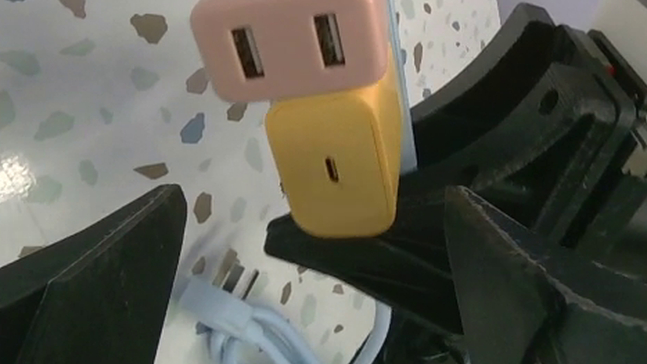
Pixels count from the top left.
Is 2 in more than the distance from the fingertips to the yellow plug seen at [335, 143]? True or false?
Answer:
True.
